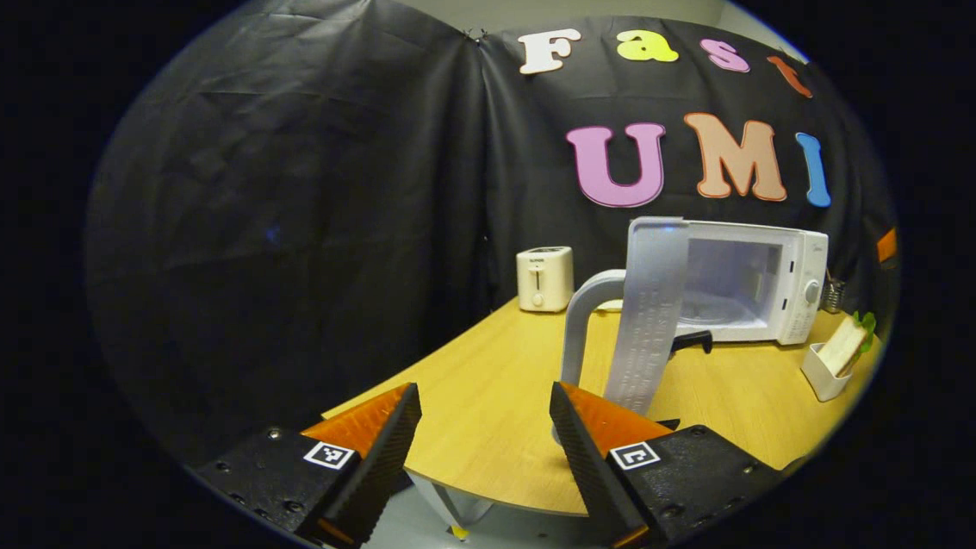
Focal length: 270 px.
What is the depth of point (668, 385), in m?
0.28
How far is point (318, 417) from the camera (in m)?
0.44
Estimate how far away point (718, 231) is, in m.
0.31
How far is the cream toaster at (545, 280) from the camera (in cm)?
70.4
